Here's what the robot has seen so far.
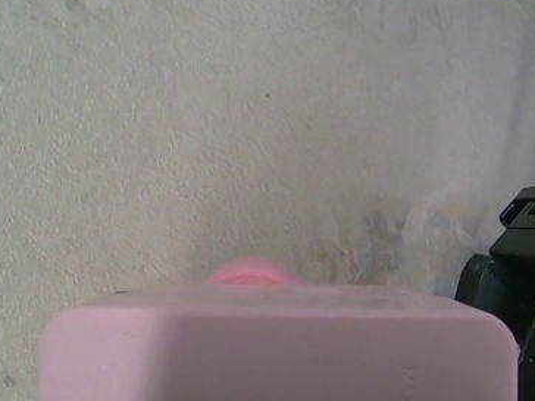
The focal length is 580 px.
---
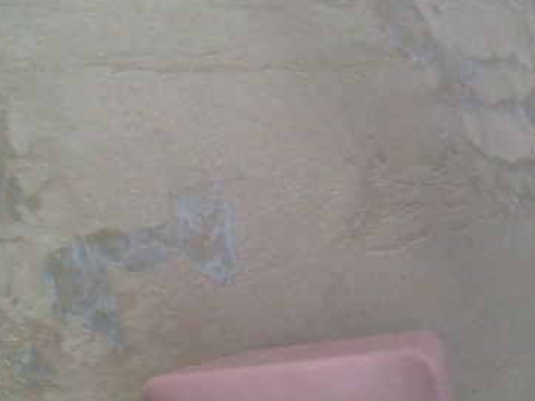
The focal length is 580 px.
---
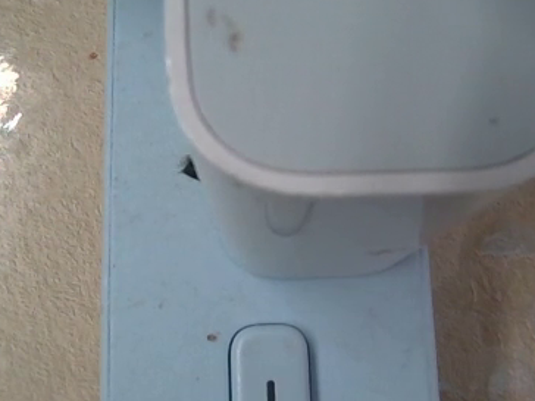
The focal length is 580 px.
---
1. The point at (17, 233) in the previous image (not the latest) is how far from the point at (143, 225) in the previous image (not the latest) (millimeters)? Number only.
34
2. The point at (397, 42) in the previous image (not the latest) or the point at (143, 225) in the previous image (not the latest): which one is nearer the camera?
point at (143, 225) in the previous image (not the latest)
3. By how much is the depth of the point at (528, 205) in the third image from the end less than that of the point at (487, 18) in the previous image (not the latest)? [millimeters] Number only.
74
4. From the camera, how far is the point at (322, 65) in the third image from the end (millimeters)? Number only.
203
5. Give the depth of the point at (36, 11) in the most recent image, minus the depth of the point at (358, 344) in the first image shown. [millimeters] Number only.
48
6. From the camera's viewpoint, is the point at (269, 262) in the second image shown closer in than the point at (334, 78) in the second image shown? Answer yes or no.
yes
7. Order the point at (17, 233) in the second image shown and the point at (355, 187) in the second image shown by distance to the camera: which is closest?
point at (17, 233) in the second image shown
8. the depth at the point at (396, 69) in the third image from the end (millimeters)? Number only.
221
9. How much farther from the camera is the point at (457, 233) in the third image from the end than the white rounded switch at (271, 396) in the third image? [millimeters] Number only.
157
